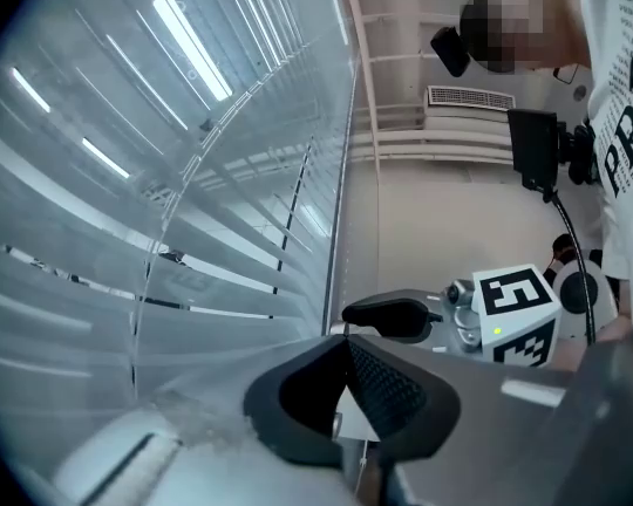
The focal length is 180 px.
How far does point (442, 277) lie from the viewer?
1.19 meters

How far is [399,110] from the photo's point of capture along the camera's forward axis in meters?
1.29

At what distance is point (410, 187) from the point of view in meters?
1.54

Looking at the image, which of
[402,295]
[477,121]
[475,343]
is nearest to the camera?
[475,343]

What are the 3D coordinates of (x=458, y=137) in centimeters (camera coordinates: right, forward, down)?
(120.2, 104.7, -99.7)

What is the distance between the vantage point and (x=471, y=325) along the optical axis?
0.364 feet

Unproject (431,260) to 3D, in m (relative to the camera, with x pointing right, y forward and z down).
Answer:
(0.936, 1.259, 0.072)

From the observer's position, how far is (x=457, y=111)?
0.96 meters

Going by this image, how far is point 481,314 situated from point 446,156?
179.4 centimetres

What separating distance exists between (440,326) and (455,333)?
0.057ft

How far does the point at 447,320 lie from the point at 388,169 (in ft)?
6.40

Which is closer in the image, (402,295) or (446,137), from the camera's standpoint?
(402,295)

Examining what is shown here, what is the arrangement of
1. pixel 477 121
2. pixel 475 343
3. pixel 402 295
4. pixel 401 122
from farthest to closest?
pixel 401 122, pixel 477 121, pixel 402 295, pixel 475 343

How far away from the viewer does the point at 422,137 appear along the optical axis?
3.741 feet

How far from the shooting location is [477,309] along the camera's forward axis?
11.5cm

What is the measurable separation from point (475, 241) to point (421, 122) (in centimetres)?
127.6

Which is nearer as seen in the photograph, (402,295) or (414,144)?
(402,295)

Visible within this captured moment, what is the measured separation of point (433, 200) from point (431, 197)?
0.04 meters

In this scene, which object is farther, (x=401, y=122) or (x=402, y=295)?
(x=401, y=122)

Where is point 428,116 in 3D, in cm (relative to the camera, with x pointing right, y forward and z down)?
(94.9, 110.2, -120.0)

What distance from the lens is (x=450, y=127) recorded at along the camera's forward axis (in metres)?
1.06

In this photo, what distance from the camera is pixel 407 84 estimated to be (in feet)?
3.83

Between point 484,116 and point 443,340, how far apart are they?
6.577 ft
